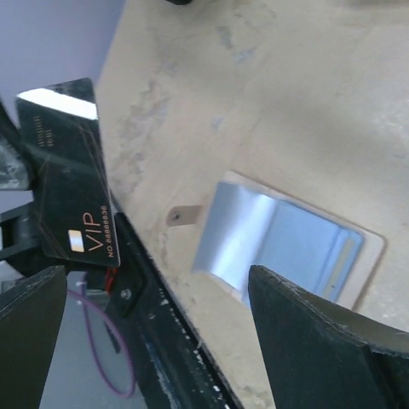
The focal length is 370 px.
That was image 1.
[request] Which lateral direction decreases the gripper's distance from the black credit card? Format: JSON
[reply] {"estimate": "left"}
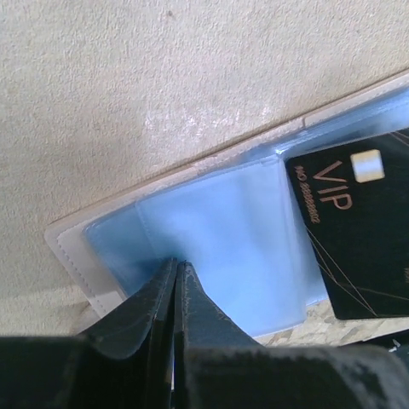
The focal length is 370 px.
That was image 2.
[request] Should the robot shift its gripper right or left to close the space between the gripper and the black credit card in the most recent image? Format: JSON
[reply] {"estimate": "right"}
